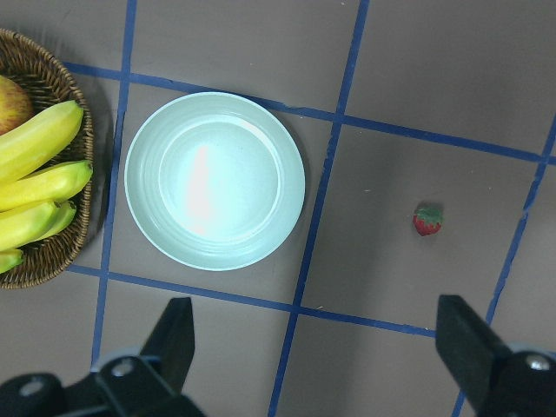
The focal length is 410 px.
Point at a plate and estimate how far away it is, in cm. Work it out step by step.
Location: (215, 177)
Edge pixels: (124, 181), (304, 181)
Apparent span = 304 - 124 = 180 px
True span ≈ 19.6 cm
Distance from the camera = focal length * true span / apparent span = 410 * 19.6 / 180 = 44.6 cm
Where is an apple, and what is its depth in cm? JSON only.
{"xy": [16, 108], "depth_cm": 39.6}
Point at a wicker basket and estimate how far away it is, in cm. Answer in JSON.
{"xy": [28, 64], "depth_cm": 42.6}
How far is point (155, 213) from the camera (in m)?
0.460
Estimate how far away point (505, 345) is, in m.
0.109
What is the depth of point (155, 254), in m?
0.487
